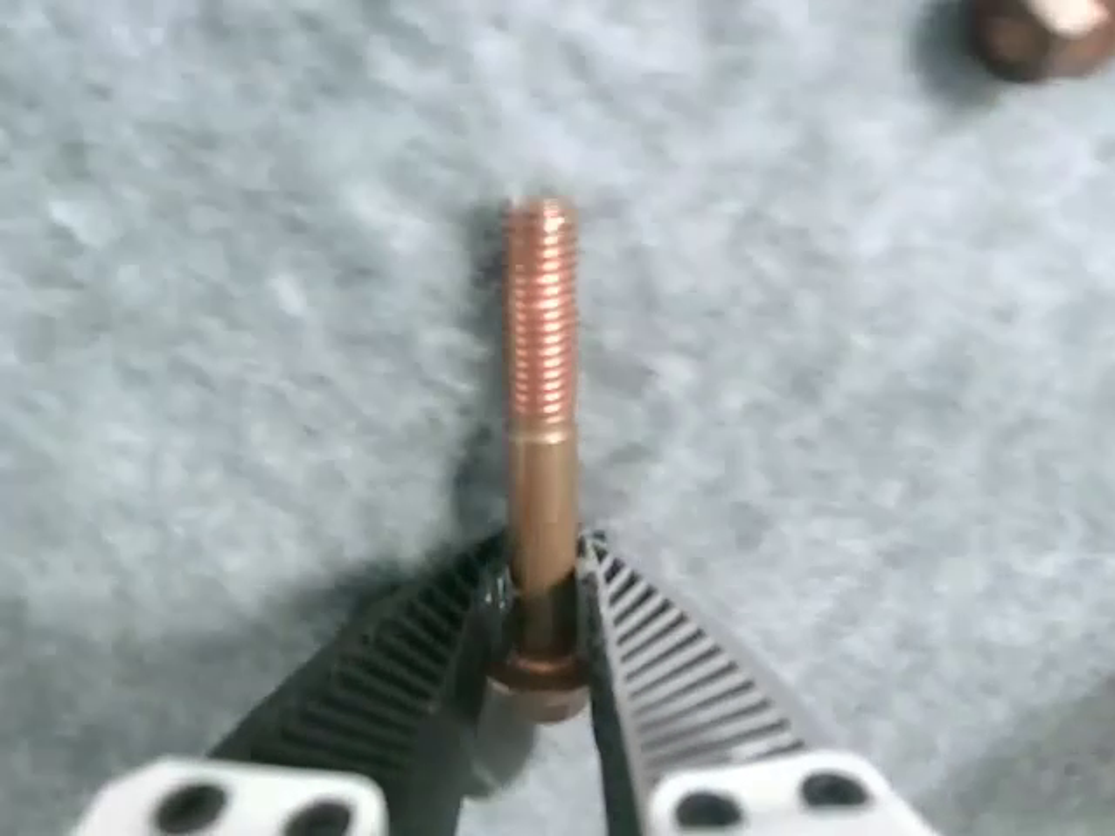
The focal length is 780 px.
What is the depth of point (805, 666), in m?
0.17
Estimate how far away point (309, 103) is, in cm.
10.7
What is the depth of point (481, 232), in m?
0.12
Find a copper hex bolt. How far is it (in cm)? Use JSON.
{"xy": [540, 671], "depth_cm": 12.3}
